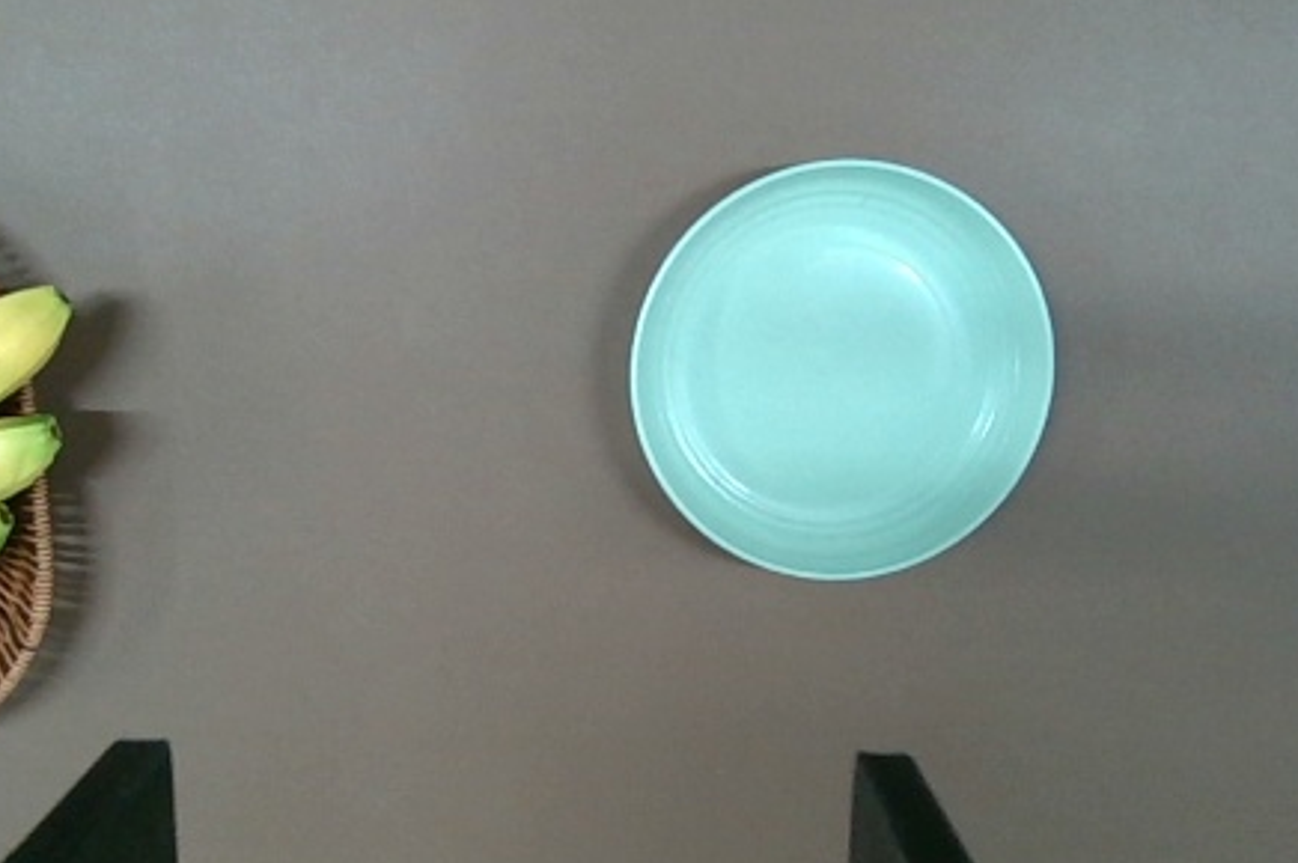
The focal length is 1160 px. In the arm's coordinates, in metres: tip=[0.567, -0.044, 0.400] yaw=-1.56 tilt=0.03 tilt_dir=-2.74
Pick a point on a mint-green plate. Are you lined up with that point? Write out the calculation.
Mint-green plate: pixel (846, 337)
Spot straight below the gripper: (557, 413)
Offset right in the picture ≈ 0.141 m
Offset up in the picture ≈ 0.034 m
Picture right, in the arm's axes = (cos(yaw), sin(yaw)) = (cos(-1.56), sin(-1.56)) = (0.011, -1.000)
Picture up, in the arm's axes = (-sin(yaw), cos(yaw)) = (1.000, 0.011)
Move = offset right × picture right + offset up × picture up = 0.141 × (0.011, -1.000) + 0.034 × (1.000, 0.011) = (0.036, -0.141) m
Target = tip + move = (0.567, -0.044) + (0.036, -0.141) = (0.603, -0.185) m
Distance to move = √(0.036² + (-0.141)²) = 0.146 m
Lined up (within 0.02 m)? 0.146 ≥ 0.02, so no
